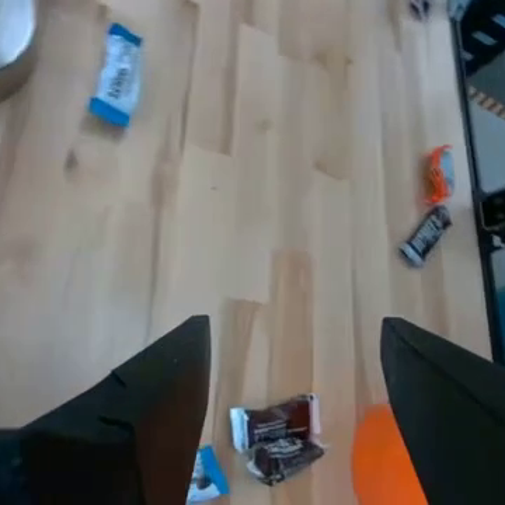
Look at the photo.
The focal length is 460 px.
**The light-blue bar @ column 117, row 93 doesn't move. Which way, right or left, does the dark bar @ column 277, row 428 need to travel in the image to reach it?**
Left.

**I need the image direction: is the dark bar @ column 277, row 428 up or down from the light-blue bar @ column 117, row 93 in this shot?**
Down.

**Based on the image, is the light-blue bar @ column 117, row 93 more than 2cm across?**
Yes.

